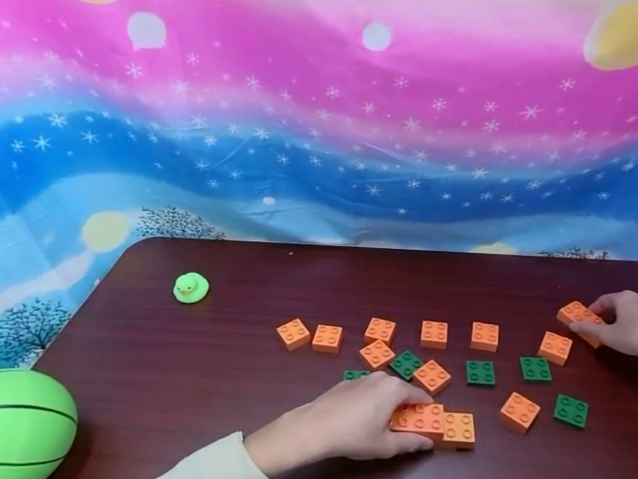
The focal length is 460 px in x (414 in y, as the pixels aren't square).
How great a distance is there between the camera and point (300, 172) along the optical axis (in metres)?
0.628

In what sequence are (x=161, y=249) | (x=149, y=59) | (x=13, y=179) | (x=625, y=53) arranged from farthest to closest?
(x=161, y=249) > (x=13, y=179) > (x=149, y=59) > (x=625, y=53)

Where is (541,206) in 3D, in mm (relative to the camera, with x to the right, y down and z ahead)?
(306, -51, 598)

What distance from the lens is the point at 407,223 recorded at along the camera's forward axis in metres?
0.642

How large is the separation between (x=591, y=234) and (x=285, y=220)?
45.8cm

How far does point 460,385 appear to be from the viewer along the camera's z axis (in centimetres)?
52.1

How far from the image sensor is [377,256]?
71.9 centimetres

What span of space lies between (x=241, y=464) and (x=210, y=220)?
0.445 meters

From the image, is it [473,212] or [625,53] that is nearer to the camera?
[625,53]

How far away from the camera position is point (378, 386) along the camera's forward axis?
428 millimetres

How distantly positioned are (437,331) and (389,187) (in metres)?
0.210

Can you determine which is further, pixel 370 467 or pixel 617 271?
pixel 617 271

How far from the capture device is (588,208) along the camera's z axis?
609 millimetres

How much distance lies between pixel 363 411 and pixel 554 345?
0.909ft

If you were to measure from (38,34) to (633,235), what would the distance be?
31.93 inches

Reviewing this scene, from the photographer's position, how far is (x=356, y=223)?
65.2cm

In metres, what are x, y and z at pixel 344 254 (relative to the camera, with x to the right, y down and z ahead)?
(0.042, 0.026, 0.729)

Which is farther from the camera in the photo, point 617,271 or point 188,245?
point 188,245

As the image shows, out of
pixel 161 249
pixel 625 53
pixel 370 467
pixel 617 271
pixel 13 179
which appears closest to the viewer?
pixel 625 53

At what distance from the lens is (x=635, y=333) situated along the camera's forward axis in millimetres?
452

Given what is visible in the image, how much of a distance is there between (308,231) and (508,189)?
301 mm

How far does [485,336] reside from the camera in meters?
0.551

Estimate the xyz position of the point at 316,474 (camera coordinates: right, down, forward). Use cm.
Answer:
(-0.2, 26.6, 47.3)
